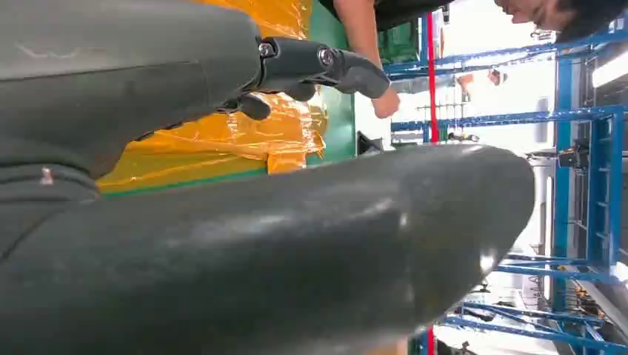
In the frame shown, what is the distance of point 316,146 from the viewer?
61.4cm

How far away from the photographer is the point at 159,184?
0.980ft

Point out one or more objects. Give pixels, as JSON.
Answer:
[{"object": "sheet", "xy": [223, 137]}]
